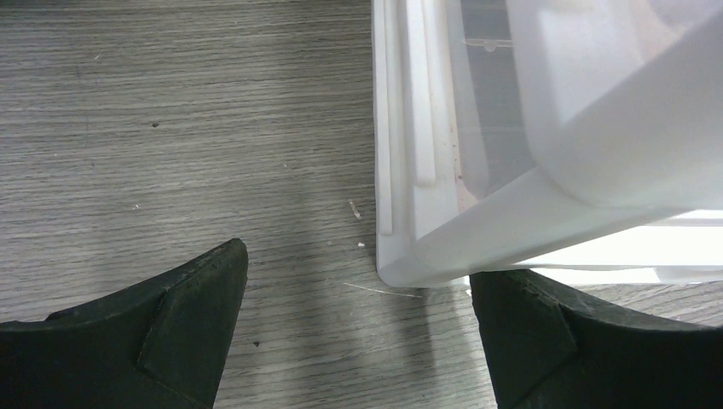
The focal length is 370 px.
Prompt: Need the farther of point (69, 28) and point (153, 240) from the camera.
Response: That's point (69, 28).

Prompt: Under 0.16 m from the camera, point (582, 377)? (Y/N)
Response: Y

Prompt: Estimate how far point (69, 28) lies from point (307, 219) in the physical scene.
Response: Around 0.163 m.

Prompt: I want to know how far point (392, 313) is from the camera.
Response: It's roughly 0.166 m from the lens.

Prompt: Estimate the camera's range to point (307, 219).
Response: It's 0.175 m away.

